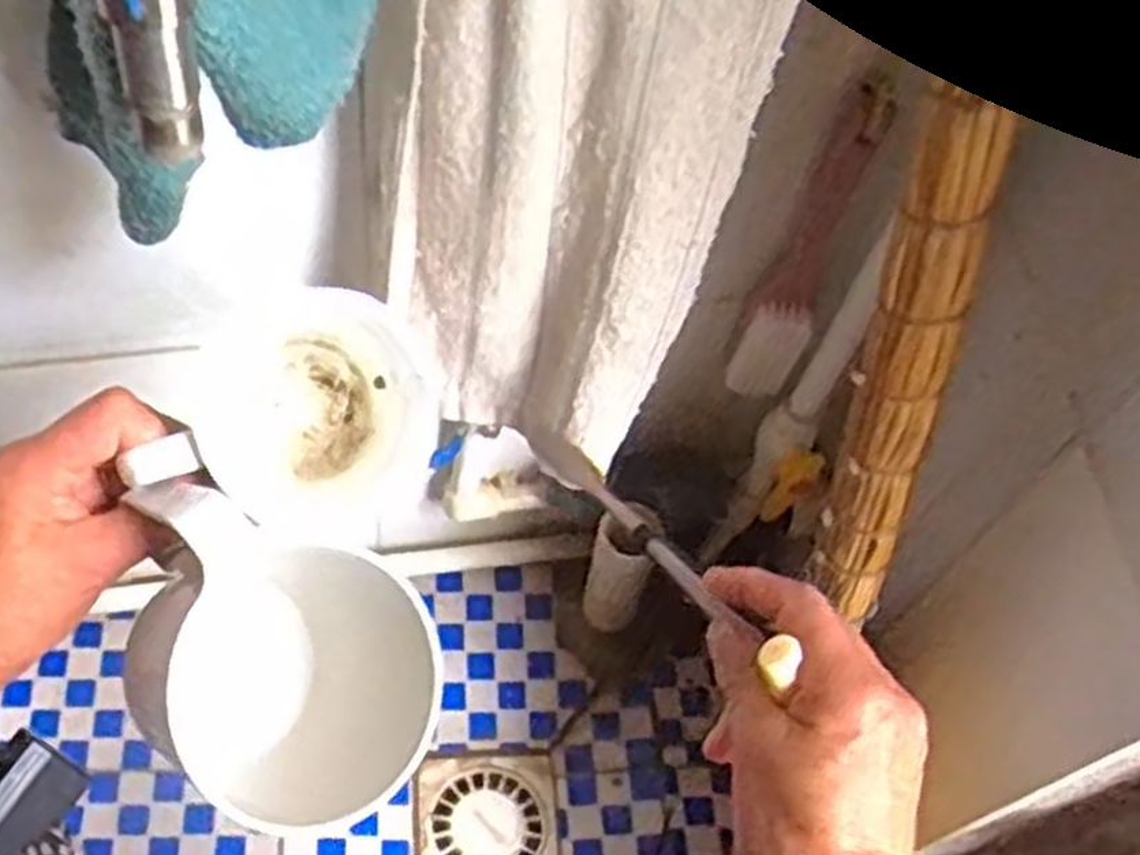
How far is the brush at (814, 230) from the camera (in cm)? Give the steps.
Opposite edges: (894, 75), (744, 396)
Actual size across the line of sight ≈ 20.2 cm
Size in pixels = √((894 - 744)² + (396 - 75)²) = 354 px
Focal length ≈ 1090 px
Depth = focal length × actual size / size in pixels = 1090 × 20.2 / 354 = 62.2 cm
